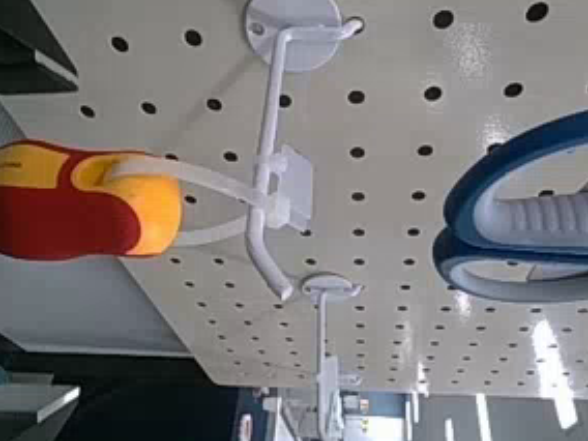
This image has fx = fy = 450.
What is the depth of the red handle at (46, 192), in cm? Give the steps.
Real size ≈ 2.9 cm
Opposite edges: (46, 143), (46, 259)
Size in pixels = 259 - 143 = 116 px
Distance = focal length · real size / size in pixels = 450 · 2.9 / 116 = 11.2 cm
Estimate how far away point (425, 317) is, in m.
0.32
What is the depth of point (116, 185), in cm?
10.4
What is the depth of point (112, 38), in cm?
16.5
